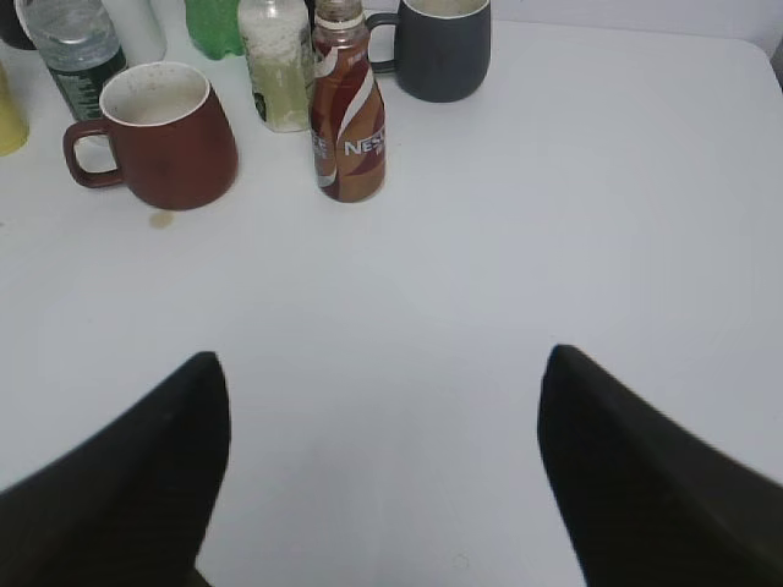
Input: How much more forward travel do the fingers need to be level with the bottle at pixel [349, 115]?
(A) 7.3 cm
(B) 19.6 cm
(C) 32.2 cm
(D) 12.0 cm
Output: C
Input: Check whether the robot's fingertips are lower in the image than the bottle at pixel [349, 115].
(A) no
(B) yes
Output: B
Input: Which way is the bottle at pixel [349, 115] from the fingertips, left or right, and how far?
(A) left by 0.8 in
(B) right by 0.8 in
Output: A
